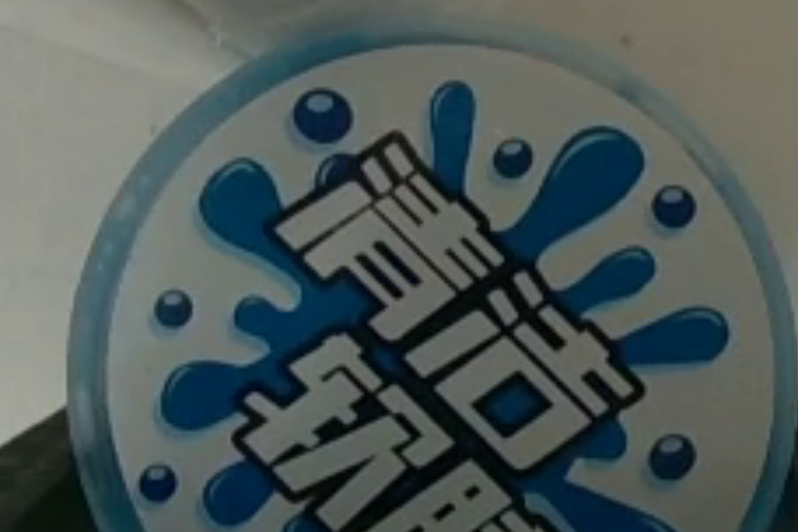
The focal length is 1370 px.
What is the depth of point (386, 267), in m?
0.12
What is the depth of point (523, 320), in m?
0.12
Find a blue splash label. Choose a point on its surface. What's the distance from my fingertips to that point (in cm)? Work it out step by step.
Where the fingertips would meet: at (445, 421), depth ≈ 14.9 cm
Blue splash label: at (435, 397), depth ≈ 11.7 cm
Forward = object depth − fingertip depth = 11.7 − 14.9 = -3.2 cm
Right of the fingertips ≈ 0.0 cm
Down from the fingertips ≈ -0.6 cm
Distance = √(forward² + right² + down²) = √((-3.2)² + 0.0² + (-0.6)²) = 3.3 cm
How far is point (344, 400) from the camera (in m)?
0.12
